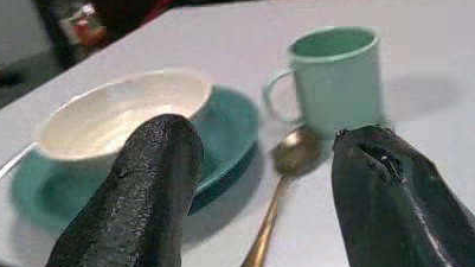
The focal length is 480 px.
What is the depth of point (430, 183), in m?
0.071
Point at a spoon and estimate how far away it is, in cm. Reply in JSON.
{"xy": [297, 154], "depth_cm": 42.2}
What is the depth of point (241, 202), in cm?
39.5
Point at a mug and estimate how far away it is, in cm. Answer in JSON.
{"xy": [334, 61], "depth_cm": 40.2}
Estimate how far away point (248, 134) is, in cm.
42.9
